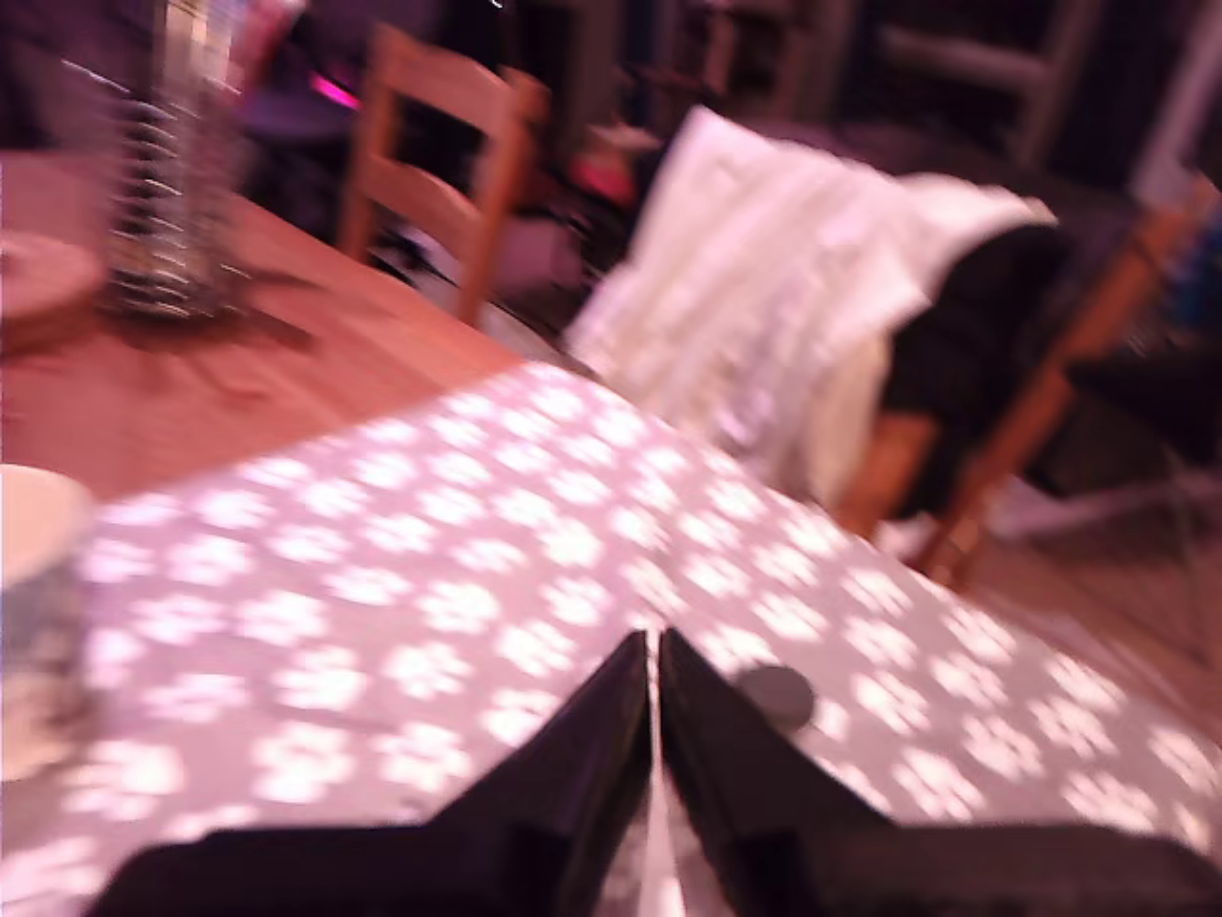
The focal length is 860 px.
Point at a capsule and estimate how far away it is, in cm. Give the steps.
Position in the image: (776, 696)
Edges: (754, 667), (808, 721)
Size in pixels = sqrt((808 - 754)^2 + (721 - 667)^2) = 76 px
True size: about 2.9 cm
Depth = focal length * true size / size in pixels = 860 * 2.9 / 76 = 32.8 cm
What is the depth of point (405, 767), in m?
0.319
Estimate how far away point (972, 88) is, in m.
2.954
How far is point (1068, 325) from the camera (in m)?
0.812
